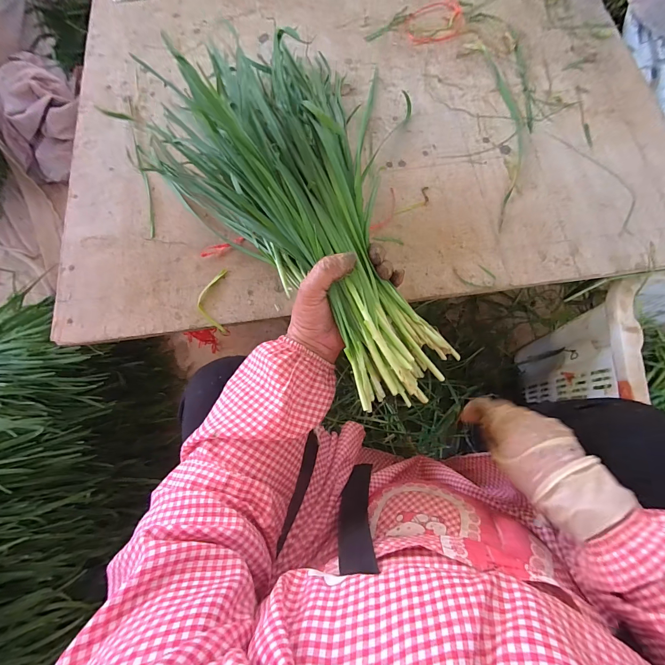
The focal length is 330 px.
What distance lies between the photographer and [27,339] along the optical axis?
24.14 inches

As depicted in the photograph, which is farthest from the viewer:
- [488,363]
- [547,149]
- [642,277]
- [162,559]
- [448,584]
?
[488,363]

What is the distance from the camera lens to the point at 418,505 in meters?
0.33

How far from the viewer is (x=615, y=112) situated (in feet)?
1.63

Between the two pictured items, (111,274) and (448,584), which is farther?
(111,274)

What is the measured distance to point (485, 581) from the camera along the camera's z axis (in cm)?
19.0

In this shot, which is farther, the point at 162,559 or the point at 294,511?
the point at 294,511

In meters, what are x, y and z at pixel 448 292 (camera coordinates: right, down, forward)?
(0.155, -0.054, 0.436)

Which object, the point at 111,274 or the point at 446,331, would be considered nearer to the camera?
the point at 111,274

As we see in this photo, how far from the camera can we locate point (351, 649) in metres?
0.17

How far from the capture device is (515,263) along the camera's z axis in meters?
0.44

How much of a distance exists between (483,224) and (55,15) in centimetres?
151.2

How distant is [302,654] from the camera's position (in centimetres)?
16.8

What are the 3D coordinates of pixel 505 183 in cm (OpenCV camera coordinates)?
(25.0, -21.6, 47.3)

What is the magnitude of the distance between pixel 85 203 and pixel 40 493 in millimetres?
429

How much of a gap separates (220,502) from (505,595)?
0.669ft

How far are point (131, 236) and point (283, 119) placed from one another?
295 millimetres

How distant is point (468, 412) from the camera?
381mm

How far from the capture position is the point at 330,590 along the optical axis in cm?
20.3

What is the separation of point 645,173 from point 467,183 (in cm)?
25.3

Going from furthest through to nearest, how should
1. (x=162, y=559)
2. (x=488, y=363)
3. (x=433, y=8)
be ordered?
1. (x=488, y=363)
2. (x=433, y=8)
3. (x=162, y=559)

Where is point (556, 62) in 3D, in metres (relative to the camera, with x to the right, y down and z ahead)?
(0.364, -0.439, 0.531)

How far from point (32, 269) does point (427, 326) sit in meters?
1.09
